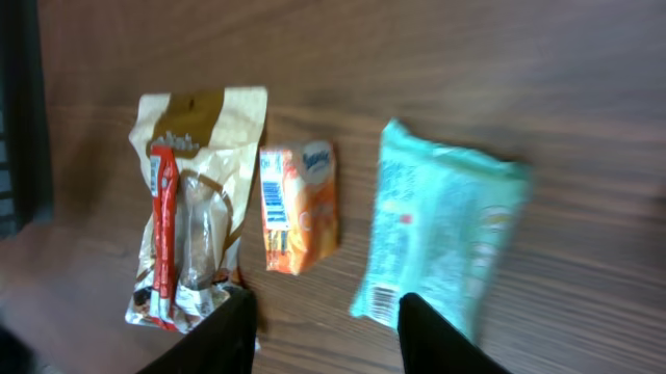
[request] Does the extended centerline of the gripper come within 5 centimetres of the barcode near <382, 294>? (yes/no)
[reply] no
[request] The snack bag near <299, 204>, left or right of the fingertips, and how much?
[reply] 1.8 centimetres left
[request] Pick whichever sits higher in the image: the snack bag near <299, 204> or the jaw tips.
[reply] the snack bag near <299, 204>
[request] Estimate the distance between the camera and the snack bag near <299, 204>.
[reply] around 19.0 centimetres
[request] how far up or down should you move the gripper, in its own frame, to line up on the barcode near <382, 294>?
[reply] 7.2 centimetres down
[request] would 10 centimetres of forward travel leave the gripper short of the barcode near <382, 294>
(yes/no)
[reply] no
